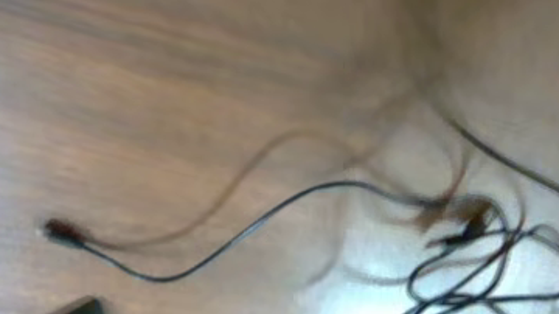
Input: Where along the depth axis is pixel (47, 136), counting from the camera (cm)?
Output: approx. 31.1 cm
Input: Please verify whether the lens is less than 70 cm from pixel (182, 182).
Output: yes
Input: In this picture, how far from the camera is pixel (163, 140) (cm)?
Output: approx. 31.8 cm
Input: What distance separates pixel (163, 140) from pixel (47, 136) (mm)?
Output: approx. 65 mm
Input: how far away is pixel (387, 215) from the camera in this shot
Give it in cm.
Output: approx. 35.2 cm
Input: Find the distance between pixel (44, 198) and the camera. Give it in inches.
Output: approx. 12.8 in
